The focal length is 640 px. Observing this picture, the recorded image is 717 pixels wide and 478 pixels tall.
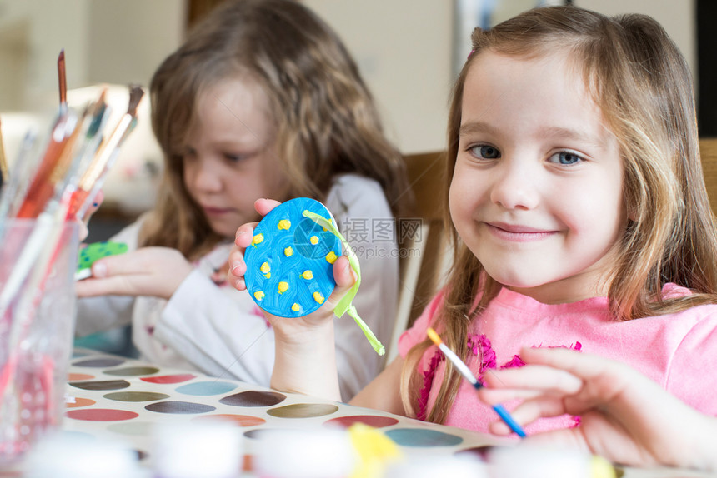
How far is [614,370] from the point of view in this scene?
37 cm

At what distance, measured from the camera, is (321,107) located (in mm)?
1071

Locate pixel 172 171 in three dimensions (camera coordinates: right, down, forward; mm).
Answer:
(-322, -118, 1120)

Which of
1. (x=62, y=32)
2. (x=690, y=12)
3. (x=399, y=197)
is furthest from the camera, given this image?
(x=62, y=32)

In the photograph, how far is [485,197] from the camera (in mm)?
591

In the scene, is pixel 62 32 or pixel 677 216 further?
pixel 62 32

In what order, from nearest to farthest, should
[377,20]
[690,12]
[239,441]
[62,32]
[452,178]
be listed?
[239,441]
[452,178]
[690,12]
[377,20]
[62,32]

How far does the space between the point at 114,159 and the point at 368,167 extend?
724 millimetres

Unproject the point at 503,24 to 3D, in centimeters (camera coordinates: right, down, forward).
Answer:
(14, -21, 64)

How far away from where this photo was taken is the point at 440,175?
0.86 m

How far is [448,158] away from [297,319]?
0.78 ft

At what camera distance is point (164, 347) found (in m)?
0.98

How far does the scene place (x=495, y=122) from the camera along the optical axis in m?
0.57

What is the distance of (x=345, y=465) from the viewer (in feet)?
0.97

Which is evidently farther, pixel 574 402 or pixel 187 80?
pixel 187 80

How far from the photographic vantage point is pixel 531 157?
21.9 inches

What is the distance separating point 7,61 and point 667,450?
11.0 feet

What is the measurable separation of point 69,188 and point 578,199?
41 cm

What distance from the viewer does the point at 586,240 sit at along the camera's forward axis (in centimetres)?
57

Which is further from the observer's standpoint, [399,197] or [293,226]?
[399,197]

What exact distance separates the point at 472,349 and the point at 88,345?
872 mm

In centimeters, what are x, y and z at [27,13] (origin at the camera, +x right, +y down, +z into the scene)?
(-153, -104, 297)

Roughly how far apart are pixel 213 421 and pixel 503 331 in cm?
33
